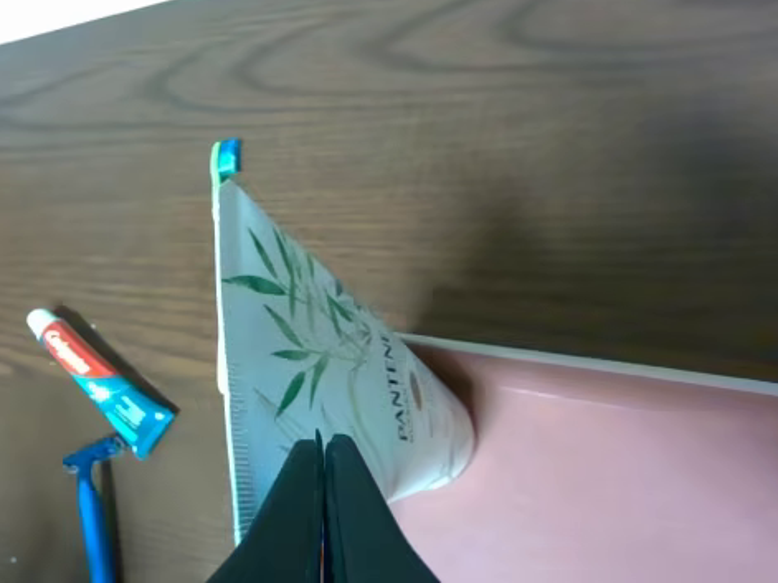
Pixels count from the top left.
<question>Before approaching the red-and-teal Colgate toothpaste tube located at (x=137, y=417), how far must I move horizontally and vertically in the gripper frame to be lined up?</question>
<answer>117 millimeters to the left, then 146 millimeters down.</answer>
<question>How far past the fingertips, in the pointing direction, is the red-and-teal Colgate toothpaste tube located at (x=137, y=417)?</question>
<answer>About 199 millimeters.</answer>
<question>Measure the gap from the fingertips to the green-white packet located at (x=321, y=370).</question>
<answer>About 33 millimeters.</answer>
